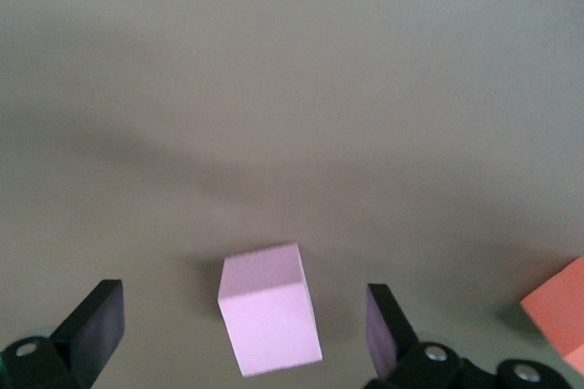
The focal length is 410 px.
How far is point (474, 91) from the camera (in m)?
0.29
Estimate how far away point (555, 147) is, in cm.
30.4
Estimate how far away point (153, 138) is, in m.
0.31
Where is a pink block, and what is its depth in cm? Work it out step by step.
Pixel: (264, 300)
Endpoints: (253, 252), (279, 367)
Apparent size = √((279 - 253)² + (367 - 252)²) = 118 px
True size ≈ 8.4 cm
Distance = focal length · true size / apparent size = 410 · 8.4 / 118 = 29.2 cm
